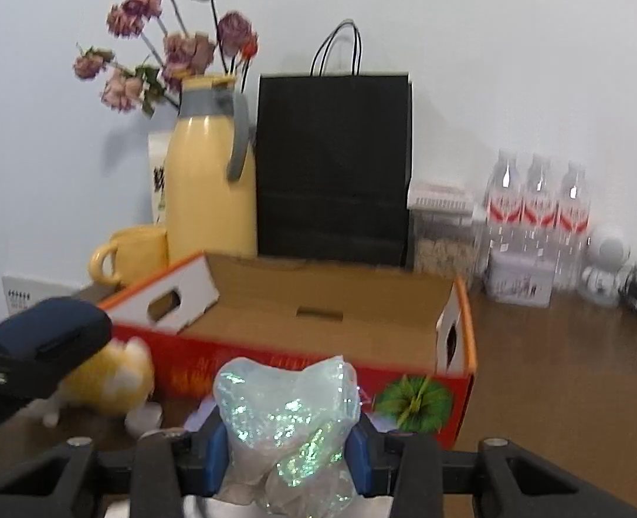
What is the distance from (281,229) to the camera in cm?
73.1

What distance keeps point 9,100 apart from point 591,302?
1495 mm

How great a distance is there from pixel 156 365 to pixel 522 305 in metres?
0.524

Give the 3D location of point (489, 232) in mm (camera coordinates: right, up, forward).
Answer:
(285, 48, 689)

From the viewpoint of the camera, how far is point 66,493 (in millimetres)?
60

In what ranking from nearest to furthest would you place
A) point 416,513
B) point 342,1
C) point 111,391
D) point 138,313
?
1. point 416,513
2. point 111,391
3. point 138,313
4. point 342,1

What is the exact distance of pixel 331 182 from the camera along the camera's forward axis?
690mm

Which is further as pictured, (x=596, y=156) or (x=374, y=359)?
(x=596, y=156)

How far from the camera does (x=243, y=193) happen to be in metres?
0.617

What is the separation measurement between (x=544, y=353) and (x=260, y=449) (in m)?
0.454

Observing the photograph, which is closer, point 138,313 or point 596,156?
point 138,313

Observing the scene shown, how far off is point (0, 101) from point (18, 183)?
0.899ft

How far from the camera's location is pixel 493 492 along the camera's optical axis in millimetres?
69

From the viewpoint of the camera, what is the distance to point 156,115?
0.866 m

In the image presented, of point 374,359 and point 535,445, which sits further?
point 374,359

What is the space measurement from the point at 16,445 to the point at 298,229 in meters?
0.538

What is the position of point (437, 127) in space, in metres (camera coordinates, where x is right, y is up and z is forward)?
(0.208, 0.232, 0.723)

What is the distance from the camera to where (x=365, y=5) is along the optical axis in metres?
0.695

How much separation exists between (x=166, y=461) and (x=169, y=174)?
1.932ft

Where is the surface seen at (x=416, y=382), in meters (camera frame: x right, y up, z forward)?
(0.068, -0.083, 0.288)

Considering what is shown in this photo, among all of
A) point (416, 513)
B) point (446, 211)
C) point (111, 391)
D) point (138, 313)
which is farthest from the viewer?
point (446, 211)

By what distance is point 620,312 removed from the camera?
1.979 ft

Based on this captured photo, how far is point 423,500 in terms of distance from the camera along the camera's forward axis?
0.214 ft
